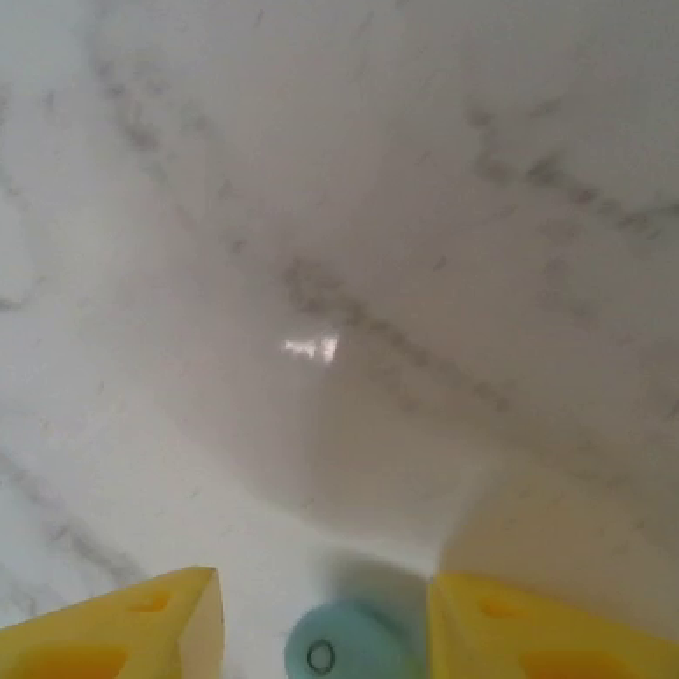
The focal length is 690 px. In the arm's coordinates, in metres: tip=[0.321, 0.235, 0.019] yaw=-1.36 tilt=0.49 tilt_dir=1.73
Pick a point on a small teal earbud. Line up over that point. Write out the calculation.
Small teal earbud: pixel (353, 669)
Where the gripper would land: (331, 592)
Offset right in the image ≈ 0.006 m
Offset up in the image ≈ -0.004 m
Image right, in the arm's axes = (cos(yaw), sin(yaw)) = (cos(-1.36), sin(-1.36)) = (0.209, -0.978)
Image up, in the arm's axes = (-sin(yaw), cos(yaw)) = (0.978, 0.209)
Move = offset right × image right + offset up × image up = 0.006 × (0.209, -0.978) + (-0.004) × (0.978, 0.209) = (-0.003, -0.007) m
Goal = tip + move = (0.321, 0.235) + (-0.003, -0.007) = (0.318, 0.228) m
Length of the move = √((-0.003)² + (-0.007)²) = 0.008 m
Lined up to begin with (within 0.02 m)? 0.008 < 0.02, so yes
